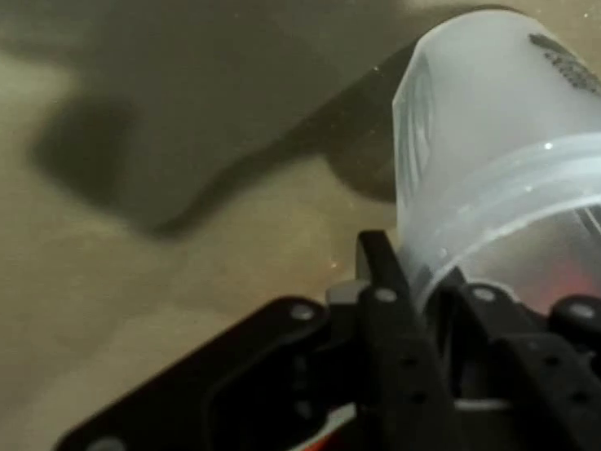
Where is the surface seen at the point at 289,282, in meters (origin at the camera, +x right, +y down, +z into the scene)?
(-0.006, 0.031, 0.330)

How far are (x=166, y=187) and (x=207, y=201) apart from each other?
2.1cm

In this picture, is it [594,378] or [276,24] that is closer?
[594,378]

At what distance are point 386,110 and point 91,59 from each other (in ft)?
0.41

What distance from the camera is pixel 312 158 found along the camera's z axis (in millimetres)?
274

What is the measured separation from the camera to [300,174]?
279mm

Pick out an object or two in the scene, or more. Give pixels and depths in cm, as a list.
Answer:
- cup [496,93]: 17.1 cm

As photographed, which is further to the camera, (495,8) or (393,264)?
(495,8)

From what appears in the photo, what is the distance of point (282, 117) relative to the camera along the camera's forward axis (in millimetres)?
255

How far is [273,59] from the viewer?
23.6 centimetres

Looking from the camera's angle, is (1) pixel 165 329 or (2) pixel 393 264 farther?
(1) pixel 165 329

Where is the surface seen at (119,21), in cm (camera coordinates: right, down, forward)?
(-6.5, -7.3, 21.3)

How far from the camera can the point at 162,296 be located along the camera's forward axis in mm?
314

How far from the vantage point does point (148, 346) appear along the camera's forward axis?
13.39 inches

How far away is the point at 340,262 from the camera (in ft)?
1.07

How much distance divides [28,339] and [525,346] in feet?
0.92

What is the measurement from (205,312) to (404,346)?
0.24 metres

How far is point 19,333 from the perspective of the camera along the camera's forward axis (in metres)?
0.31
